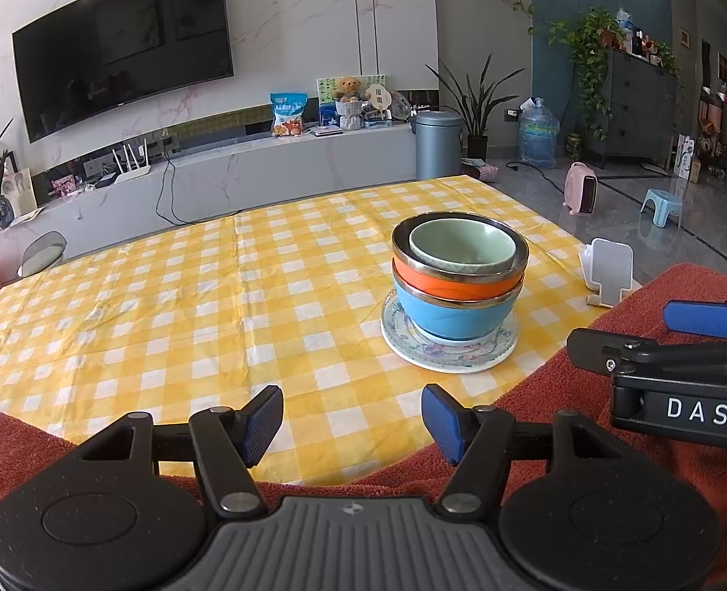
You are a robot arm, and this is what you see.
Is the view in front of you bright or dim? Bright and evenly lit.
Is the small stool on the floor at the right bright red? No, the small stool on the floor is light blue.
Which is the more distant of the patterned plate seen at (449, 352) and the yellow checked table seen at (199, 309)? The yellow checked table
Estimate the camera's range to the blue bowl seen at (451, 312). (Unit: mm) About 302 millimeters
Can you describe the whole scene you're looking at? I'm looking across a table with a yellow and white checked cover, where a stack of colourful bowls sits on a patterned plate and a reddish cloth lies along the near edge. Behind the table are a wall-mounted TV, a long ledge with various items on it, a grey bin and some plants. Black gripper parts with blue pads are visible at the bottom of my view.
